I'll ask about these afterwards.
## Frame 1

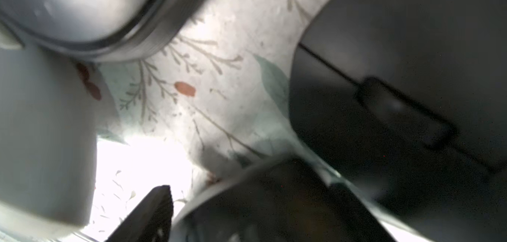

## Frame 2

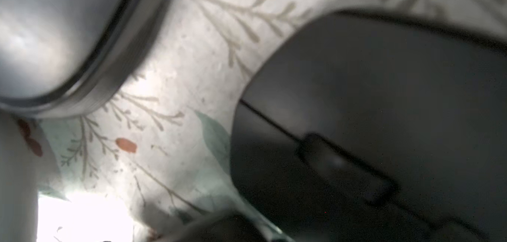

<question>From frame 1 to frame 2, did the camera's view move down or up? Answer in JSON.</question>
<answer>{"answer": "up"}</answer>
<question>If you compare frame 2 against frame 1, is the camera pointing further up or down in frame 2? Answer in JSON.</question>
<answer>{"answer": "up"}</answer>
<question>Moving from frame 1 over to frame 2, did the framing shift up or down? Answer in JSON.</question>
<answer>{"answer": "up"}</answer>
